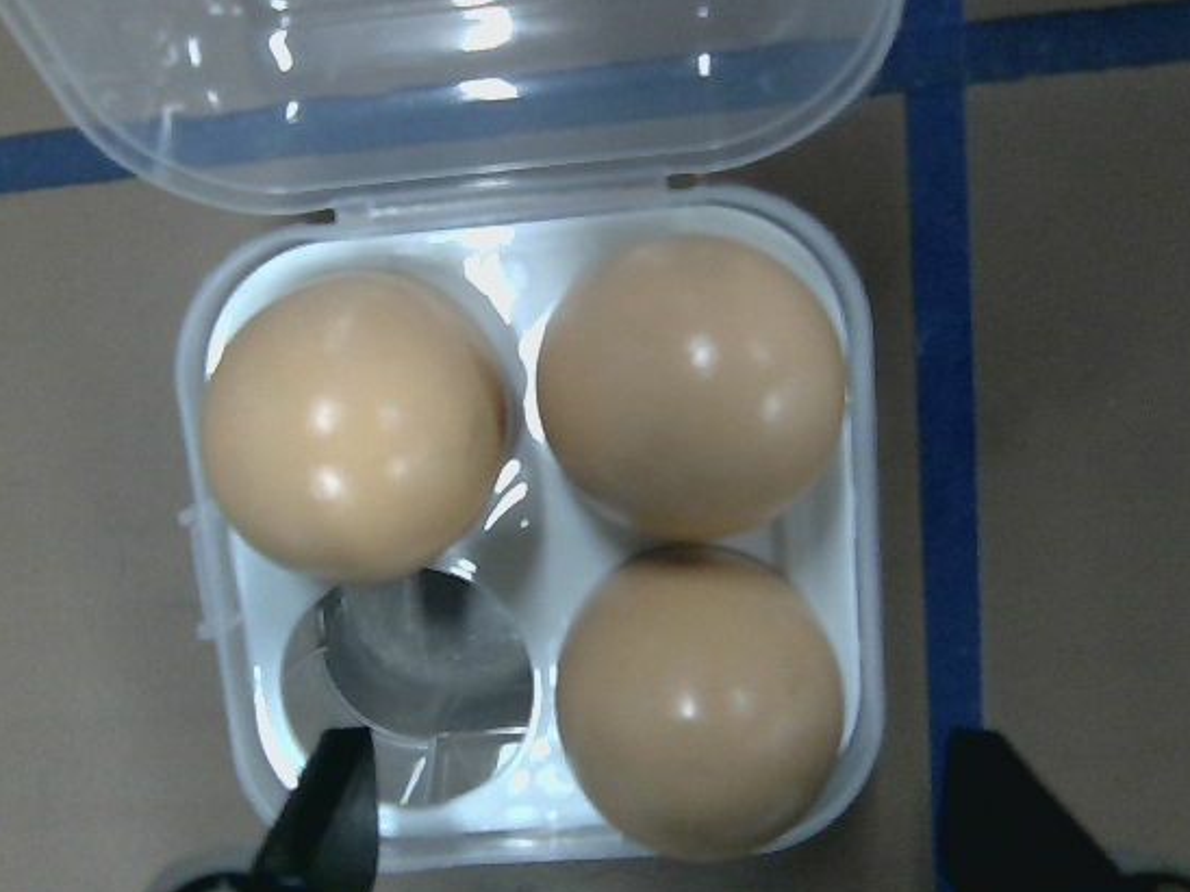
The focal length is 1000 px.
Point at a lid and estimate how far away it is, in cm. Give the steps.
Position in the image: (439, 44)
Edges: (33, 64), (880, 64)
Span in pixels = 880 − 33 = 847 px
Physical span ≈ 14.7 cm
Depth = focal length × physical span / span in pixels = 1000 × 14.7 / 847 = 17.4 cm
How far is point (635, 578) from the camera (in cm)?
14.7
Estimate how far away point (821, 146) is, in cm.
17.3
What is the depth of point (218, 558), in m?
0.156
